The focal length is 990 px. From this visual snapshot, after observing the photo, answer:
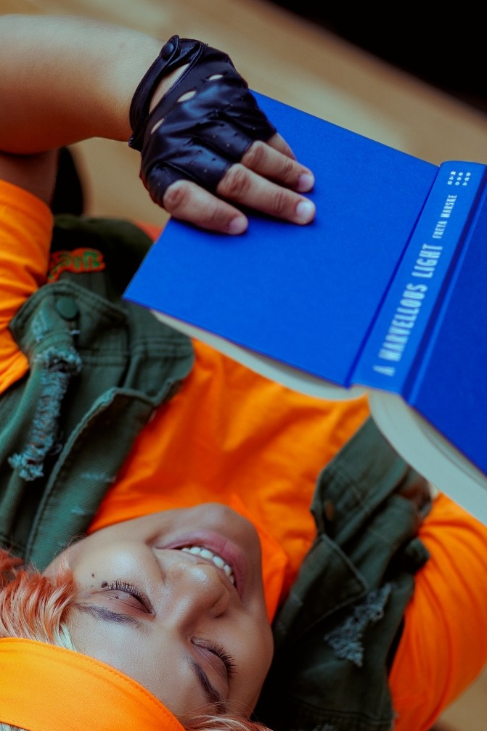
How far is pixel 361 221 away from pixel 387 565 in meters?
0.49

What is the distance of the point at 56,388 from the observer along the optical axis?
2.99ft

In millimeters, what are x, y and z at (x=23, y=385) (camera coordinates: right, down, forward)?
(-207, 19, 927)

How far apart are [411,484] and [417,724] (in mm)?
256

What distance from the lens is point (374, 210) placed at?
2.17 ft

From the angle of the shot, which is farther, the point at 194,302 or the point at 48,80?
the point at 48,80

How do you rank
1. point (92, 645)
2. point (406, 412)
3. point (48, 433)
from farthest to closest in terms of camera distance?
point (48, 433), point (92, 645), point (406, 412)

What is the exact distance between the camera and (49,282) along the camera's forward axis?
3.25 ft

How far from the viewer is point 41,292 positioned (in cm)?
95

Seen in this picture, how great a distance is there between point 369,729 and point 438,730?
0.44 metres

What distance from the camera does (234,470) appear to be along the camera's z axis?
3.44ft

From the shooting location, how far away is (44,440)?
0.90m

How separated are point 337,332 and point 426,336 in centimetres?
5

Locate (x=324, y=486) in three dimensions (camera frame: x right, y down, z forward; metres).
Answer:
(0.08, 0.13, 1.02)

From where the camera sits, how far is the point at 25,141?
915 millimetres

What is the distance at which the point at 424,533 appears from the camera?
1.10 m

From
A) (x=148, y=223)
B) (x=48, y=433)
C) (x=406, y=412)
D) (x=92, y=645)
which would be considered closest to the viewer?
(x=406, y=412)

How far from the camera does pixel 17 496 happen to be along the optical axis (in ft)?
2.97

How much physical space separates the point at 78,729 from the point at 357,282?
1.21 ft

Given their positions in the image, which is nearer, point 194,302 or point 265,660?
point 194,302

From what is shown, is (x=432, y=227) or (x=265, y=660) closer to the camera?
(x=432, y=227)

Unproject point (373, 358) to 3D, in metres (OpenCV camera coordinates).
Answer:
(0.07, 0.00, 0.57)

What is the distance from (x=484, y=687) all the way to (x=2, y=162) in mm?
905
